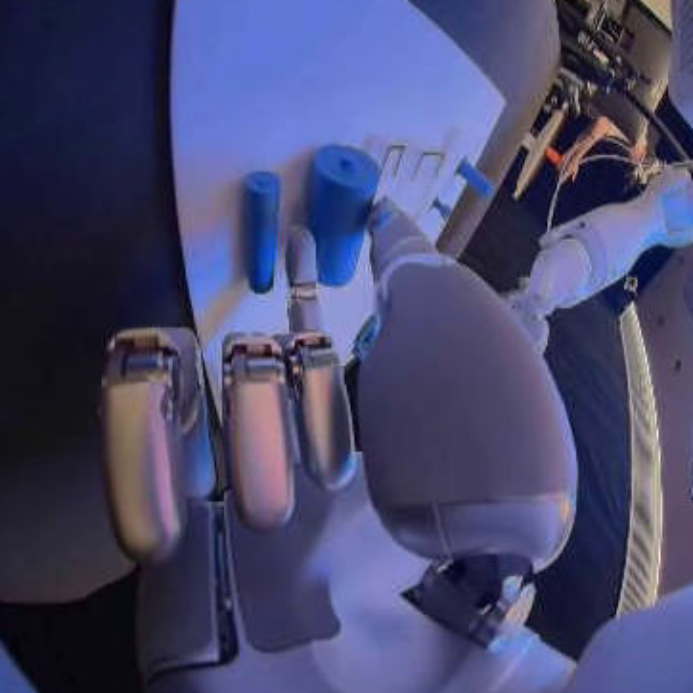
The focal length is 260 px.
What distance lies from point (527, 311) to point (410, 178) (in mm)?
349

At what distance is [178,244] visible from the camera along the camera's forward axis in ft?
0.306

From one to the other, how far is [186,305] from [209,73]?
0.089 meters

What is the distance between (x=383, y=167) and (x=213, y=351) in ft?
0.460

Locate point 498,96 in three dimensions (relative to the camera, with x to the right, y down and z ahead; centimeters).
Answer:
(19.0, -24.3, 22.0)

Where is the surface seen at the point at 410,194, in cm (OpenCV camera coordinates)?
(4.9, -9.3, 17.8)

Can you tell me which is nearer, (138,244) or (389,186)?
(138,244)

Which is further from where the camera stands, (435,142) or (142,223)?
(435,142)

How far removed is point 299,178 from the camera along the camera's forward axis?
0.388 ft

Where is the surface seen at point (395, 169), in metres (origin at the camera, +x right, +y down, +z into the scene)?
(0.032, -0.092, 0.148)

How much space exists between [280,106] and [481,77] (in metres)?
0.217

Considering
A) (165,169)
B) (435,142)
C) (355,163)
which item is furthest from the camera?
(435,142)

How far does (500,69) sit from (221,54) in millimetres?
298

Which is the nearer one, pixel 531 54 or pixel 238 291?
pixel 238 291

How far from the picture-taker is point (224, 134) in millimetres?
76

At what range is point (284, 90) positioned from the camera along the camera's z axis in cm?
8.0

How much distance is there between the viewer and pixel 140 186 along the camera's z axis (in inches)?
2.61

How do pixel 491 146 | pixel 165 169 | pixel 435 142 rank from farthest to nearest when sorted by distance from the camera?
pixel 491 146
pixel 435 142
pixel 165 169

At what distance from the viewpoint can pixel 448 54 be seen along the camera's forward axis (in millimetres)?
123

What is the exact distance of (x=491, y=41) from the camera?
5.44 inches

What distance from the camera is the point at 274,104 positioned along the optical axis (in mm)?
82

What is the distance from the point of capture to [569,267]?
0.311m
